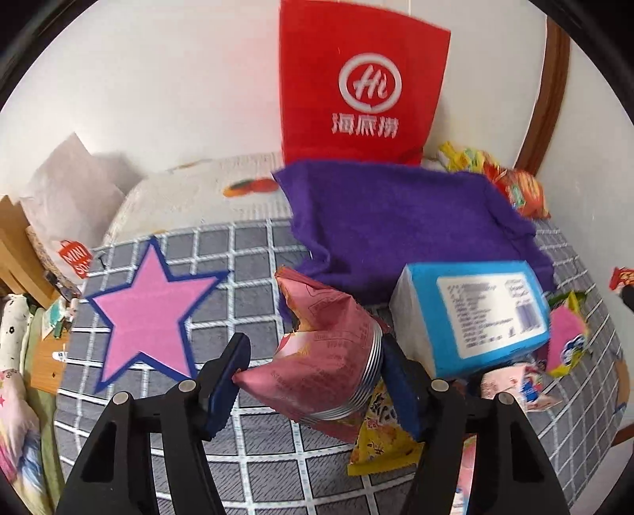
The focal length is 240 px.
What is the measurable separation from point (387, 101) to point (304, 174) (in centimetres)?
15.6

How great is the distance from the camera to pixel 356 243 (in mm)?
261

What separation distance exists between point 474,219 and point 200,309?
38.2 cm

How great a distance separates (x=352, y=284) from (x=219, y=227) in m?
0.172

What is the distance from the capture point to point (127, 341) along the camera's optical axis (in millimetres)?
180

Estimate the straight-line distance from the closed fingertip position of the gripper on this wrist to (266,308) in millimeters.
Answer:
92

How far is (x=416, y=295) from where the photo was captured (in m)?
0.159

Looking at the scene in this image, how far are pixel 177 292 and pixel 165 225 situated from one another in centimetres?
11.7

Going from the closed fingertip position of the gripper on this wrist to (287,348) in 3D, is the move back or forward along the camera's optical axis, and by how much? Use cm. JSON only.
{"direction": "back", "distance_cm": 3.1}

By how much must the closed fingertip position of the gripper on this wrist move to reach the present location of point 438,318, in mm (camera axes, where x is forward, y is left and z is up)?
(16, -84, 6)

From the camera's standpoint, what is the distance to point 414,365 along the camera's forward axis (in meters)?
0.083

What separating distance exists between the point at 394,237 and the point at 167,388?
0.278 metres

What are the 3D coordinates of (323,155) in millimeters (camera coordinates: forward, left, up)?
(321, -15, 172)

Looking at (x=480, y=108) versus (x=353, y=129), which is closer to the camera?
(x=353, y=129)

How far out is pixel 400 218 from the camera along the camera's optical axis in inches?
11.49

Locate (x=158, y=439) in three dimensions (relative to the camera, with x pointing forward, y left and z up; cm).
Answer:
(13.0, 12.1, -12.9)

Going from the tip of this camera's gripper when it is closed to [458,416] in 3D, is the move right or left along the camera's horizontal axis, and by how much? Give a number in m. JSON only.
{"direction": "right", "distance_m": 0.044}

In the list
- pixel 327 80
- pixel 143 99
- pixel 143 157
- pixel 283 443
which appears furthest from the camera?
pixel 143 157

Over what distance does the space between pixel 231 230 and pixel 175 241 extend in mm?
70

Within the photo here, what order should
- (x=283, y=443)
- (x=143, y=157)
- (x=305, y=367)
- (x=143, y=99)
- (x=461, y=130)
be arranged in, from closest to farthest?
(x=305, y=367) < (x=283, y=443) < (x=143, y=99) < (x=143, y=157) < (x=461, y=130)

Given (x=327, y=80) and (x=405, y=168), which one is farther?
(x=405, y=168)

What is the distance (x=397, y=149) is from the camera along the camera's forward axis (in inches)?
12.52

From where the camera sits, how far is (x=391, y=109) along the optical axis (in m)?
0.263

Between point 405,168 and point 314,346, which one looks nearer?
point 314,346

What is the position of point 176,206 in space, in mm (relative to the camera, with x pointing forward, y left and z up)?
(303, 196, 100)

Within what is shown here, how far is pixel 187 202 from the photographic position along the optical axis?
0.308 meters

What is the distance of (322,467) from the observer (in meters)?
0.133
